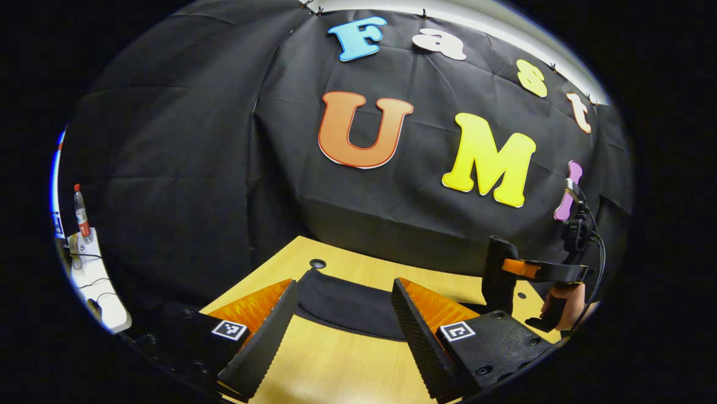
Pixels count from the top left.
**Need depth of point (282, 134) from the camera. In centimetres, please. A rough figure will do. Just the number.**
61

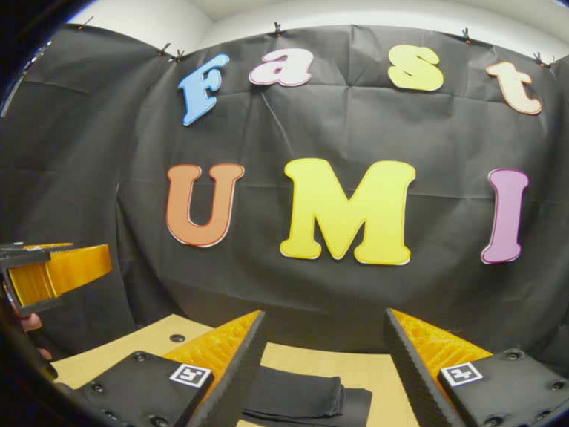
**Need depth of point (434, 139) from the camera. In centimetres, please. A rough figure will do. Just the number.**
53

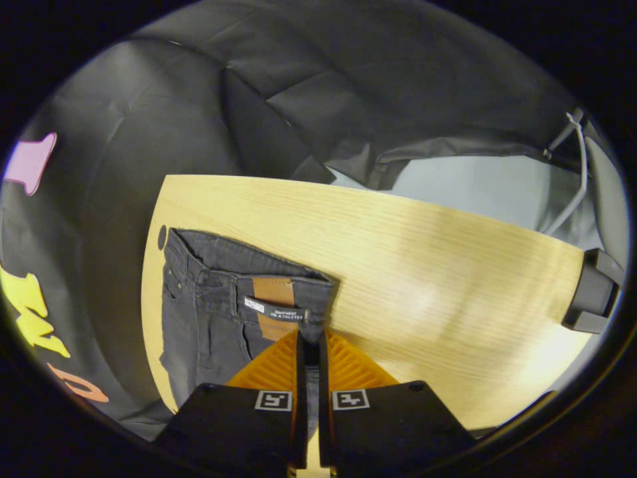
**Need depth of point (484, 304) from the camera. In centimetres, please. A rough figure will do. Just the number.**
10

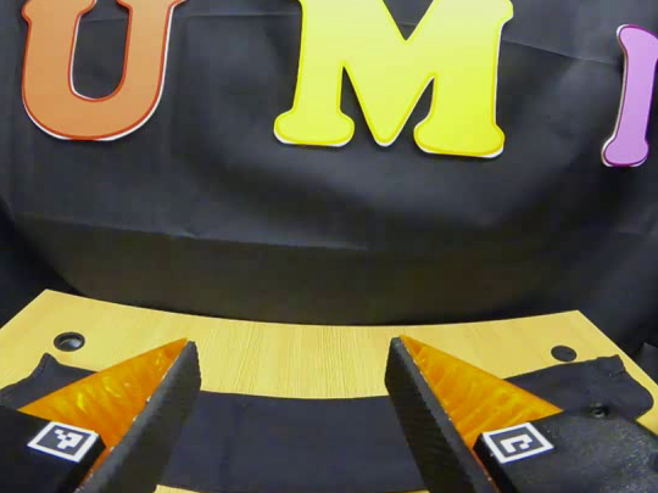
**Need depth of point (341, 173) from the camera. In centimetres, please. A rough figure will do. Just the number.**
53

